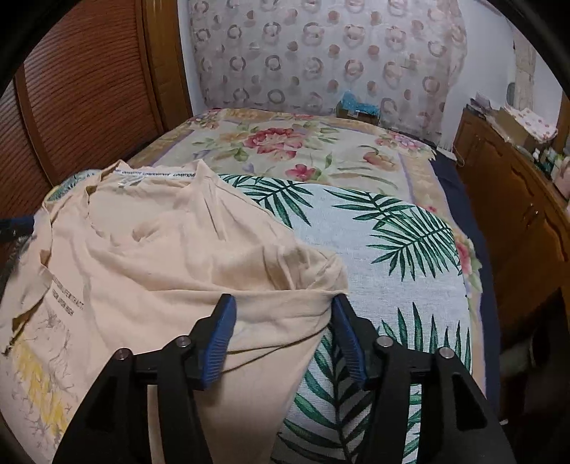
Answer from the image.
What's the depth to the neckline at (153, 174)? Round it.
22 cm.
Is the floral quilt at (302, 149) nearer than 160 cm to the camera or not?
Yes.
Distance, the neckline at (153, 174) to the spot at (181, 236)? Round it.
12 cm.
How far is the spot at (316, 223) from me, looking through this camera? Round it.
17 cm.
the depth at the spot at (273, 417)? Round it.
9 cm.
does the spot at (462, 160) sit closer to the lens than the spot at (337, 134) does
No.
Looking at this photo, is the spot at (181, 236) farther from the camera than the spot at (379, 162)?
No.
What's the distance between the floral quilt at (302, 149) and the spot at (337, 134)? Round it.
25 cm.
